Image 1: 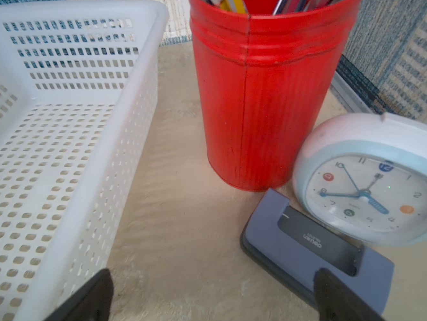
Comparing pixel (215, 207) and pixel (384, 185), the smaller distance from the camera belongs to pixel (384, 185).
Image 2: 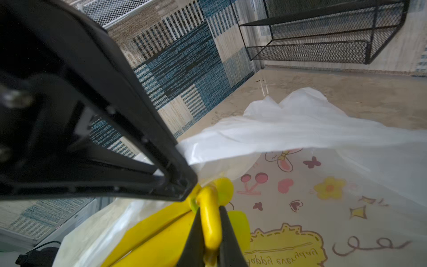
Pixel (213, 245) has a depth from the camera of 6.8 centimeters.
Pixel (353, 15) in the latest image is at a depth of 35.3 centimeters.
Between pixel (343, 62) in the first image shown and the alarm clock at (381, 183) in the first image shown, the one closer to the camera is the alarm clock at (381, 183) in the first image shown.
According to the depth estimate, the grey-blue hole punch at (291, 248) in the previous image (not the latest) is 16.2 centimeters from the camera.
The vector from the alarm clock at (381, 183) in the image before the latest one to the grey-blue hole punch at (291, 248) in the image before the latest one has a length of 7.7 centimeters.
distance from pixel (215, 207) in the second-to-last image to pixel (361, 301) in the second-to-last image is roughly 14.4 centimeters
